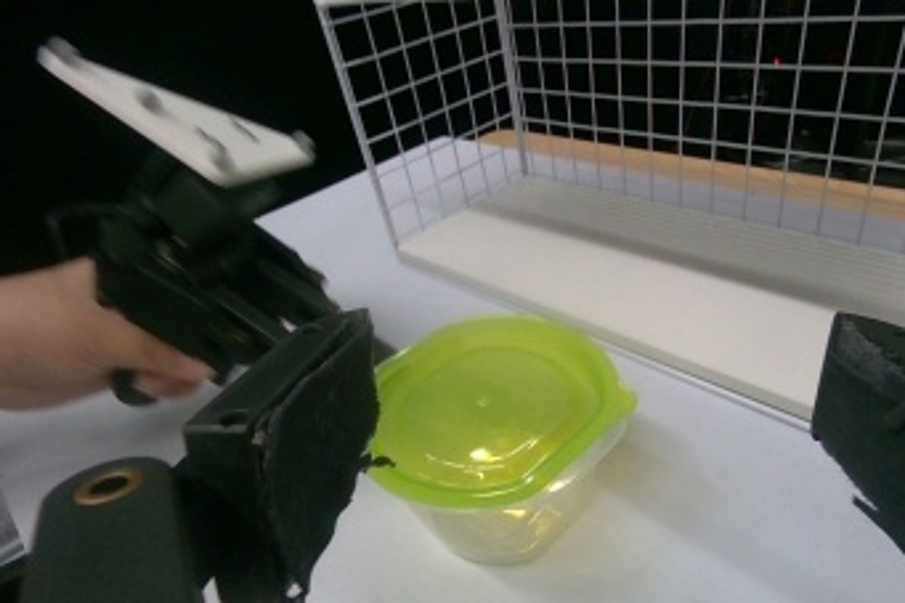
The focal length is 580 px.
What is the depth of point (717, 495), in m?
0.249
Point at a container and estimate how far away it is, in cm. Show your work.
Position in the image: (505, 397)
Edges: (413, 345), (585, 503)
Size in pixels = √((585 − 413)² + (503 − 345)²) = 234 px
Actual size ≈ 10.3 cm
Depth = focal length × actual size / size in pixels = 580 × 10.3 / 234 = 25.5 cm
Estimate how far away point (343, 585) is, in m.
0.237
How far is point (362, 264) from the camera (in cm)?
46.8
